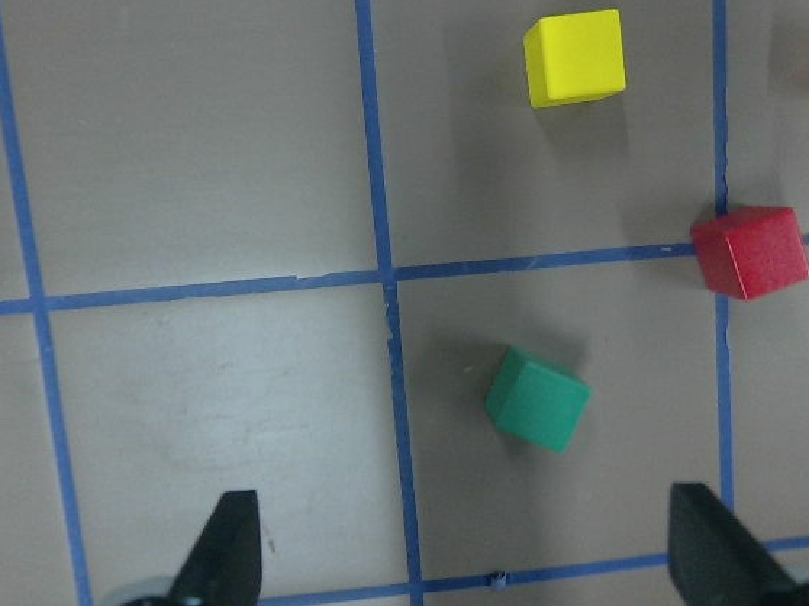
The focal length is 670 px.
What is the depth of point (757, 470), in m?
0.506
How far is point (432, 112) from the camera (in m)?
0.460
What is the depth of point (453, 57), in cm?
45.6
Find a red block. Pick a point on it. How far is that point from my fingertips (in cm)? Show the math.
Where the fingertips would meet: pixel (459, 501), depth ≈ 16.0 cm
Red block: pixel (753, 257), depth ≈ 43.5 cm
Forward = object depth − fingertip depth = 43.5 − 16.0 = 27.5 cm
Right of the fingertips ≈ 21.1 cm
Down from the fingertips ≈ -6.0 cm
Total distance = √(forward² + right² + down²) = √(27.5² + 21.1² + (-6.0)²) = 35.2 cm
